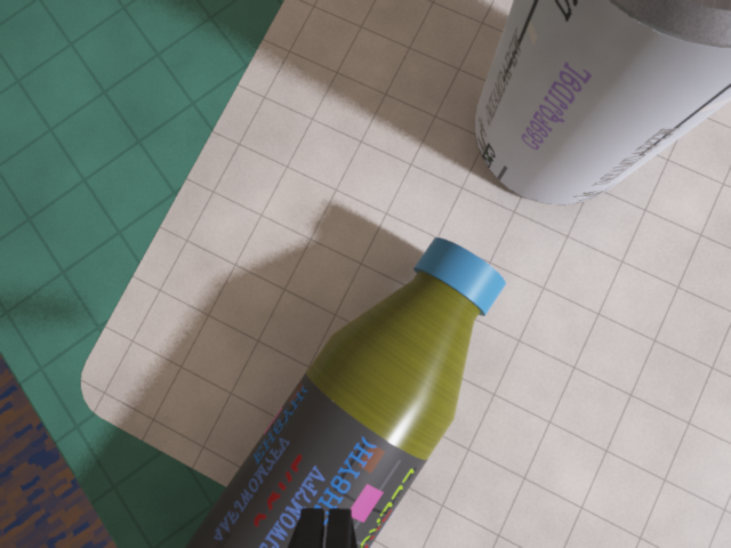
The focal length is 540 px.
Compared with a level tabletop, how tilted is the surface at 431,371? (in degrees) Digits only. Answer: 32
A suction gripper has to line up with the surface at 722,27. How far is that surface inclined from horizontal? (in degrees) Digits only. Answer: 45
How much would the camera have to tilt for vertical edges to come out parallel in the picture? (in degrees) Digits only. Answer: 82
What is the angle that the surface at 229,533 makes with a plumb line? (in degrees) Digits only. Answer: 55
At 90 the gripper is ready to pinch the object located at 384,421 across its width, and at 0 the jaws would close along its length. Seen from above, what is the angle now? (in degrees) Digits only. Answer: 56
